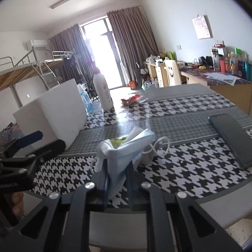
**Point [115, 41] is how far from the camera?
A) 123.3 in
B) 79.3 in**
A) 123.3 in

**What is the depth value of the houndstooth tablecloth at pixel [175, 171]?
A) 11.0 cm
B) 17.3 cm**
B) 17.3 cm

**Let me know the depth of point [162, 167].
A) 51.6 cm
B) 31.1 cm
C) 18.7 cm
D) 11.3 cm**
C) 18.7 cm

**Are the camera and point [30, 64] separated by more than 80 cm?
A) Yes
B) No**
A) Yes

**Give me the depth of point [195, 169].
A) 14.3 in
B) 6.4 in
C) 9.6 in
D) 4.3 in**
B) 6.4 in

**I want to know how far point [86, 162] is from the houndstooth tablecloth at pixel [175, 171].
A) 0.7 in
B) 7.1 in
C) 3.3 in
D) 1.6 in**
B) 7.1 in

